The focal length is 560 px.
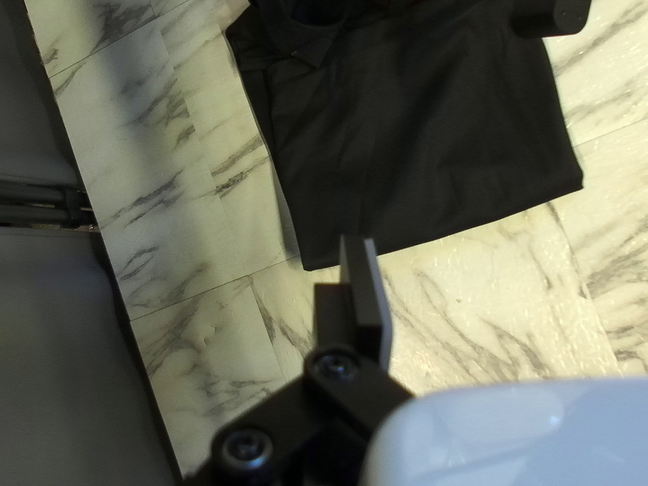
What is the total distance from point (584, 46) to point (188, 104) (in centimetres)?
39.7

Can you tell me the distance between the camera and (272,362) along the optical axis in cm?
59.5

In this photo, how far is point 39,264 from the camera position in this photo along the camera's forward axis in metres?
0.570

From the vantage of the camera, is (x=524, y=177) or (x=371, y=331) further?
(x=524, y=177)

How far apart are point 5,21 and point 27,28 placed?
0.026 metres

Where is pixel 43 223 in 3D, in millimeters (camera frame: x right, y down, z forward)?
(-308, -21, 602)

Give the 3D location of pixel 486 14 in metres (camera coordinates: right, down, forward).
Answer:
(0.150, -0.211, 0.536)

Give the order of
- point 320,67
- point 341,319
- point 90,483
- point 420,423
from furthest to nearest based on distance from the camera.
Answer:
point 320,67
point 90,483
point 341,319
point 420,423

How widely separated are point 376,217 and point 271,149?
14.0 centimetres

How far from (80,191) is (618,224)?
0.569m

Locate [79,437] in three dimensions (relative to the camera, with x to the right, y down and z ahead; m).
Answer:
(-0.236, 0.188, 0.525)

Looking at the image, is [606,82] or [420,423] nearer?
[420,423]

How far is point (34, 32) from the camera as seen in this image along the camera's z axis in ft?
2.207

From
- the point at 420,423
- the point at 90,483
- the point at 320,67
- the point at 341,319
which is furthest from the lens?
the point at 320,67

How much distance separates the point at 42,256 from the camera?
57.8cm

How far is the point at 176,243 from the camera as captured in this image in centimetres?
62.5

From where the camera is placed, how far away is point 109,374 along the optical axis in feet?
1.960

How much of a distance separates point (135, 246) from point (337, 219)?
0.248 m

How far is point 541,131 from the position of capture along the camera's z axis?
1.698 feet

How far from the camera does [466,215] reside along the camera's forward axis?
1.750 ft

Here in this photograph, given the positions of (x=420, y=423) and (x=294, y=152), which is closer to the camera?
(x=420, y=423)

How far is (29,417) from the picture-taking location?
1.580ft

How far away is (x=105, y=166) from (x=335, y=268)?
299 mm
